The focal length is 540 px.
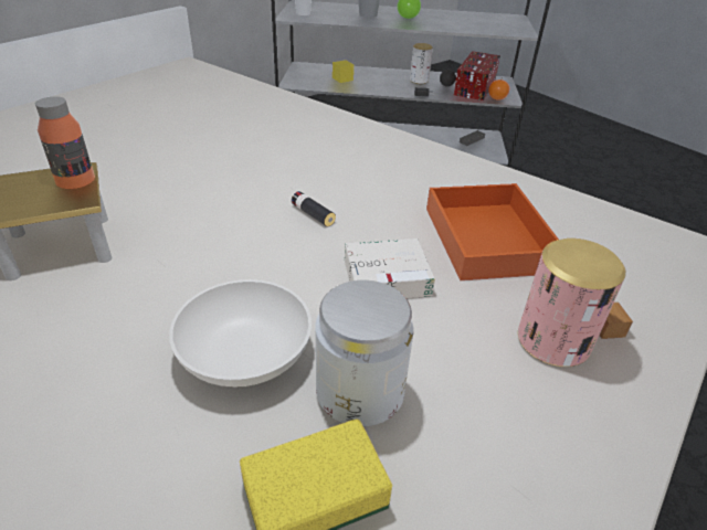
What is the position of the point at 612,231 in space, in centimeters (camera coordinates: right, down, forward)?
(35.0, -4.6, 73.2)

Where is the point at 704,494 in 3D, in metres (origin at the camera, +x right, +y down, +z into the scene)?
(0.918, 0.600, 1.417)

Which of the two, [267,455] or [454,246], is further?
[454,246]

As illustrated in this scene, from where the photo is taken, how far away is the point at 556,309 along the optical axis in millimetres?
498

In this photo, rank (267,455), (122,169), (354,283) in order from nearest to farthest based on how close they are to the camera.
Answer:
(267,455)
(354,283)
(122,169)

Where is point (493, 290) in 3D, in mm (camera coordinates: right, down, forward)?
(162, 30, 626)

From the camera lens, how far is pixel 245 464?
1.336ft

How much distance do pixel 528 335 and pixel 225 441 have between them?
304mm

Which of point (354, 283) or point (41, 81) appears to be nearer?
point (354, 283)

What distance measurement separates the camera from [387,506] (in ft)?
1.359

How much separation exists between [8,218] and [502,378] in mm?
533

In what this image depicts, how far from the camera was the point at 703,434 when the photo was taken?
5.123 ft

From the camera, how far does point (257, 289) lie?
56.8 cm

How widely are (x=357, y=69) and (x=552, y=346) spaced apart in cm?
167.8

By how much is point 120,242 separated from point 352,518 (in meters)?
0.450

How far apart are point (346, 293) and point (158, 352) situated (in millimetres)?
213

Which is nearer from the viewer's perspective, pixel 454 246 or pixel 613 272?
pixel 613 272

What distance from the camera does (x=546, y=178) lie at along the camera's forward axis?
8.935 ft

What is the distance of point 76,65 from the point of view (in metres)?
1.033

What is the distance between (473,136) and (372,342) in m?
1.752

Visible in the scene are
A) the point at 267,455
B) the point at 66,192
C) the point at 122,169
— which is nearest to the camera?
the point at 267,455

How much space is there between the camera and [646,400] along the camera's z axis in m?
0.510

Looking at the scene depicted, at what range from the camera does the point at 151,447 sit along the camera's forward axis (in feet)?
1.482
